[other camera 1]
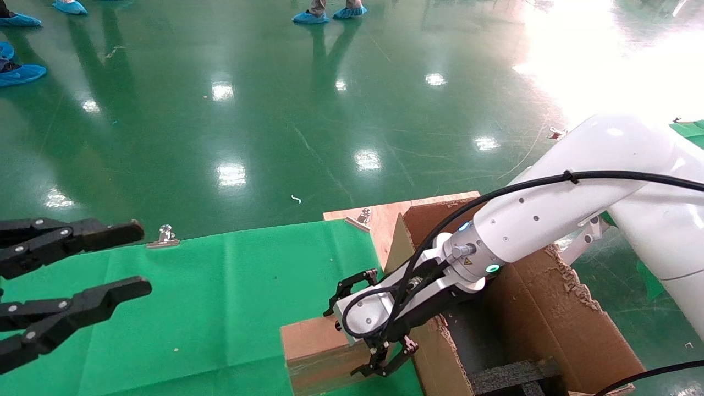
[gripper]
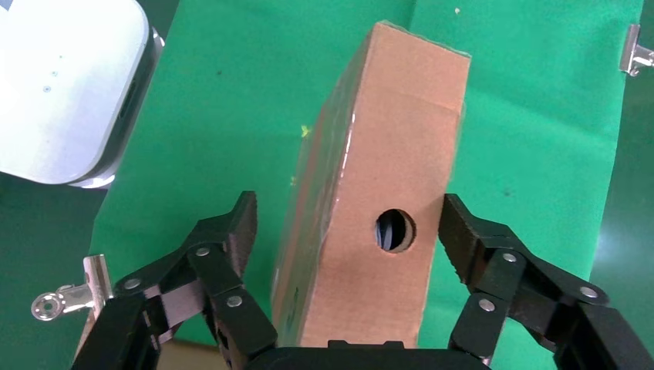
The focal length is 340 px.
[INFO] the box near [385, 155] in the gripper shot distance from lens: 0.141 m.
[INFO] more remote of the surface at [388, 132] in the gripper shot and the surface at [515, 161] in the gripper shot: The surface at [515, 161] in the gripper shot.
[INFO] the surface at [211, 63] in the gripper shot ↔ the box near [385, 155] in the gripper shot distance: 0.306 m.
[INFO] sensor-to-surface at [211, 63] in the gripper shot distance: 0.373 m.
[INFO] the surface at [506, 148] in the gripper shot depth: 0.411 m.
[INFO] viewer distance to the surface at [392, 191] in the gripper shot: 0.140 m.
